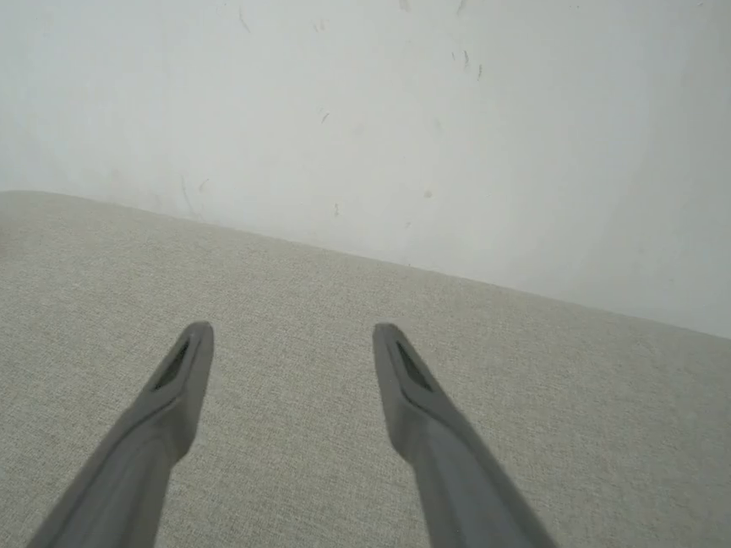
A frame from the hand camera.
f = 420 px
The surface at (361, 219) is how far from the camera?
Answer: 62 centimeters.
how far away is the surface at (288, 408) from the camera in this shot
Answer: 27 centimeters.
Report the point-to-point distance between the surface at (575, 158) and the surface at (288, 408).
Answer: 44 centimeters.
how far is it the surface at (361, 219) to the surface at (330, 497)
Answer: 44 centimeters.
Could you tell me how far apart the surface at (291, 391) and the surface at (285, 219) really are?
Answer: 41 centimeters.
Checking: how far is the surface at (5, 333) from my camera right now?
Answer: 28 centimeters.
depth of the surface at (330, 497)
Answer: 22 centimeters.
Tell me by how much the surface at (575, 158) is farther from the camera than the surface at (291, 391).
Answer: 24 centimeters.
